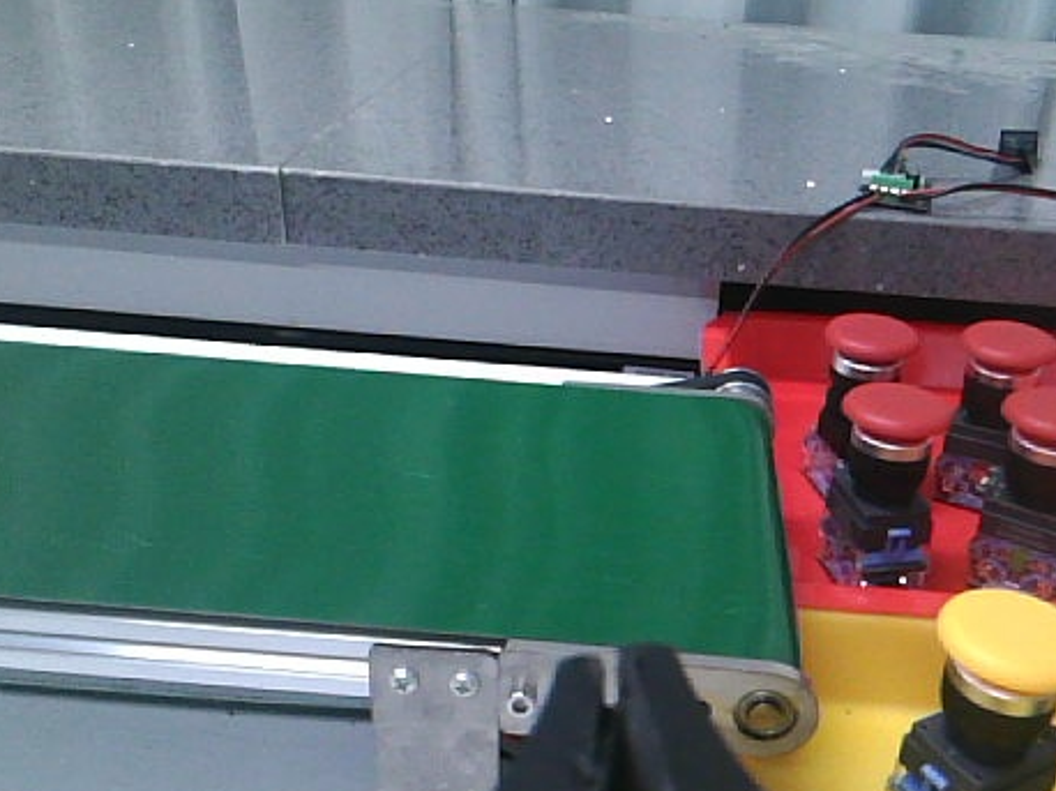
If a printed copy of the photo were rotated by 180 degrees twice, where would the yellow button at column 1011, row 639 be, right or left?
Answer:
right
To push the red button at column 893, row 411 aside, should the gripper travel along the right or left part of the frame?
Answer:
right
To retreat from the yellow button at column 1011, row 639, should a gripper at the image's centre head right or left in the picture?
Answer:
left
